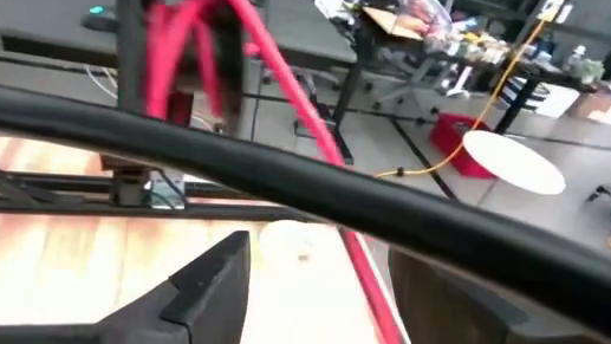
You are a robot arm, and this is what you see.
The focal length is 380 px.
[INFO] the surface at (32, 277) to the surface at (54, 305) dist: 56 mm
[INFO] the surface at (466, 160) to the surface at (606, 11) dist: 2705 mm
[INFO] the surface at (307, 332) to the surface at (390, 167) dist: 2142 mm
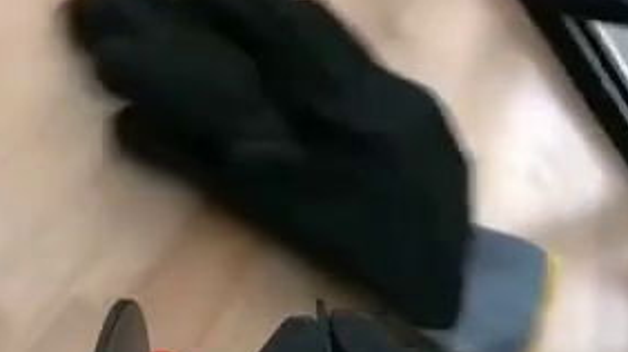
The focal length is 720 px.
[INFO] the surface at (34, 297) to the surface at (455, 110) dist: 306 mm
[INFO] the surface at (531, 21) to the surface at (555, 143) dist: 124 mm
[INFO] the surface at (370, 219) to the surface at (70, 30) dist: 127 mm
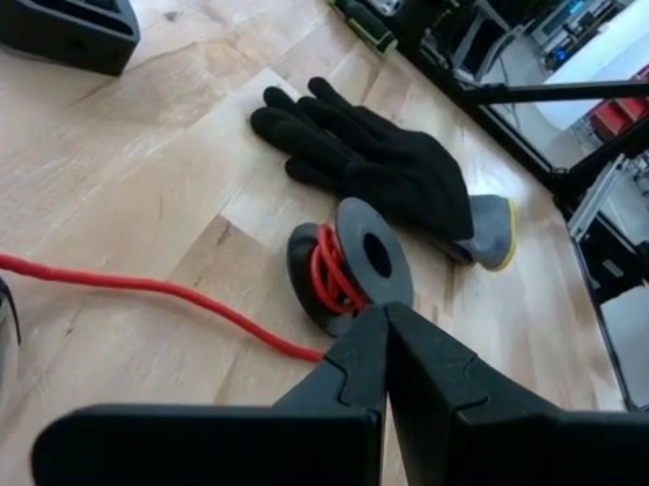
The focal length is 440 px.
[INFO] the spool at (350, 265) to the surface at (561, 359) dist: 275 mm
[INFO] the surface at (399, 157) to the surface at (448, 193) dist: 47 mm
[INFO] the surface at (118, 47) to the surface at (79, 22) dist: 22 mm
